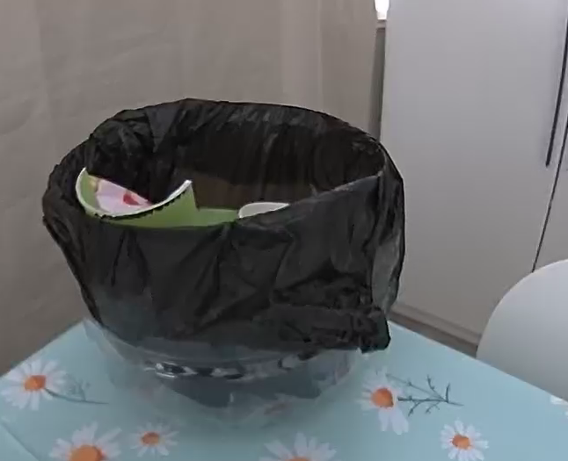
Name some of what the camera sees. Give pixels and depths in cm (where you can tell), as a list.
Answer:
- green bowl-shaped carton (144, 210)
- black bag (236, 290): 29.0 cm

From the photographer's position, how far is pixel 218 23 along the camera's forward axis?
852 millimetres

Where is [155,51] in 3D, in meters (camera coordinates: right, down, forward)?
(-0.181, -0.273, 0.761)

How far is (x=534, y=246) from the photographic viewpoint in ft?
4.44

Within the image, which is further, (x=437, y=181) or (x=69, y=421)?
(x=437, y=181)

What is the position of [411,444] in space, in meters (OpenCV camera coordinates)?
(0.100, 0.157, 0.378)

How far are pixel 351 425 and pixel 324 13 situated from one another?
938 mm

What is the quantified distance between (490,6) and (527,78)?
0.20 meters

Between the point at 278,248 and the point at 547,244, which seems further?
the point at 547,244

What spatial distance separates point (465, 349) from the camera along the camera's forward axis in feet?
5.12

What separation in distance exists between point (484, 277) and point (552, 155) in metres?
0.42

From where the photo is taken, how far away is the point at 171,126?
1.512 ft

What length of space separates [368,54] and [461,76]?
24.0 centimetres

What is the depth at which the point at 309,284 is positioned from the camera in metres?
0.29

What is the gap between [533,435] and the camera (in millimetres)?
383

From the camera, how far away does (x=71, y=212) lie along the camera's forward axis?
0.31m

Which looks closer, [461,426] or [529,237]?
[461,426]

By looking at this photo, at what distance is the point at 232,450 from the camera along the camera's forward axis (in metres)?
0.37
